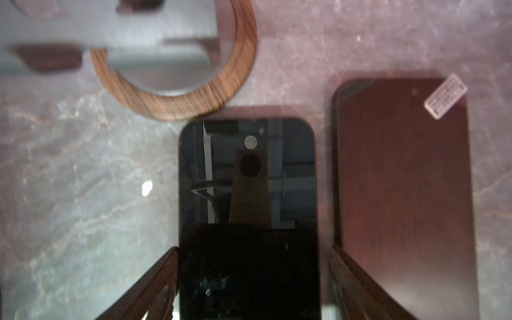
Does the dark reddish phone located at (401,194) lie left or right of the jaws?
right
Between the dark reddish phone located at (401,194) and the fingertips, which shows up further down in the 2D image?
the fingertips
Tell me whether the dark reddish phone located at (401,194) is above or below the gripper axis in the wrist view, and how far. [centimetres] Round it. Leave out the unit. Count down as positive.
-3
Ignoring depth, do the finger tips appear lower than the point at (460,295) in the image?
no
